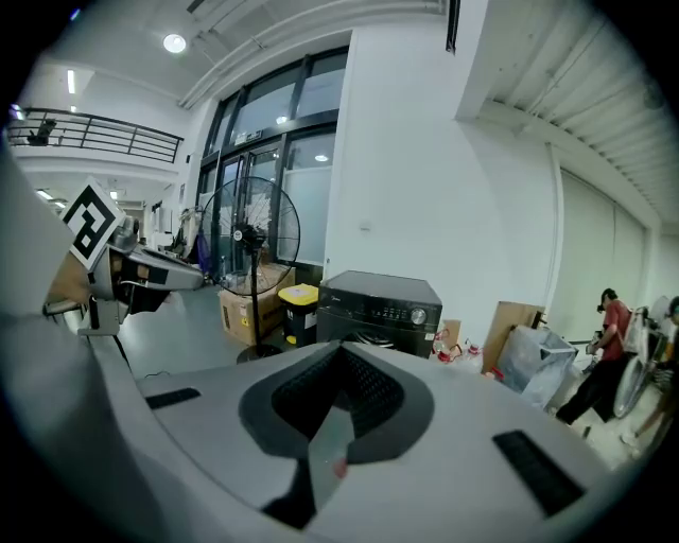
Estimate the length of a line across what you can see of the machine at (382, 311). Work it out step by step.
Actual size ≈ 58.4 cm
Opposite edges: (318, 301), (440, 321)
Size in pixels = √((440 − 318)² + (321 − 301)²) = 124 px
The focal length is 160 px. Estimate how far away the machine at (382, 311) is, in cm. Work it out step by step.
Distance = focal length × actual size ÷ size in pixels = 160 × 58.4 ÷ 124 = 75.4 cm
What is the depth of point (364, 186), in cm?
139.2
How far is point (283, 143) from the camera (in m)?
1.92
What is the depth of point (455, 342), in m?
1.20
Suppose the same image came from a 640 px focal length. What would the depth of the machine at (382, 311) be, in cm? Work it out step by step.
Distance = focal length × actual size ÷ size in pixels = 640 × 58.4 ÷ 124 = 301.4 cm
